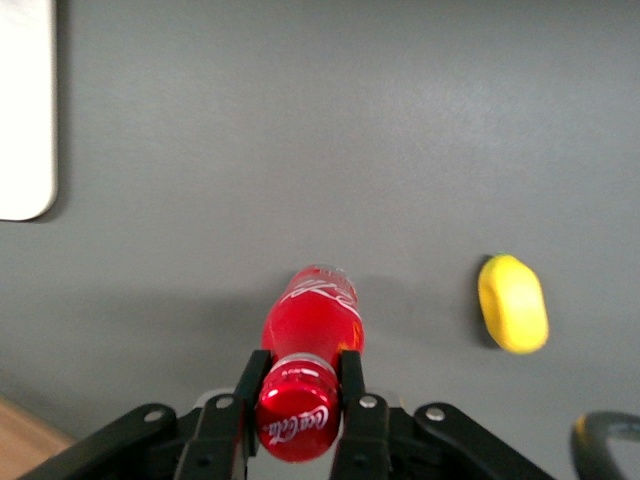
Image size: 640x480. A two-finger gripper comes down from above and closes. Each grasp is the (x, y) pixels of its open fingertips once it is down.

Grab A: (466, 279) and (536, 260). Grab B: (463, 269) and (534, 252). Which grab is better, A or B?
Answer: A

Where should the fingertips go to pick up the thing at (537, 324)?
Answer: [[491, 347], [523, 254]]

